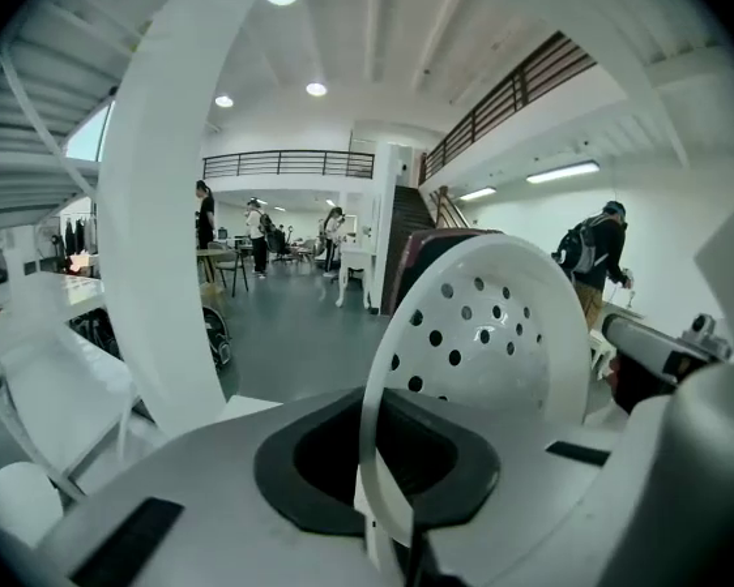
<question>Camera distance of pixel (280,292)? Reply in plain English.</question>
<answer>That's 2.88 metres.</answer>
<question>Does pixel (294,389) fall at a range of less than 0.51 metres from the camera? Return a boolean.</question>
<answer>false</answer>
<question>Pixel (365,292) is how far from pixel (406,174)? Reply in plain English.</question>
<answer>Best guess: 4.57 metres.</answer>
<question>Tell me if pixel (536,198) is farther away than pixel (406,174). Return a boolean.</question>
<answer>false</answer>
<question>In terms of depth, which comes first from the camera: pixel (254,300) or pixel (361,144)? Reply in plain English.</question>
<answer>The closer one is pixel (254,300).</answer>
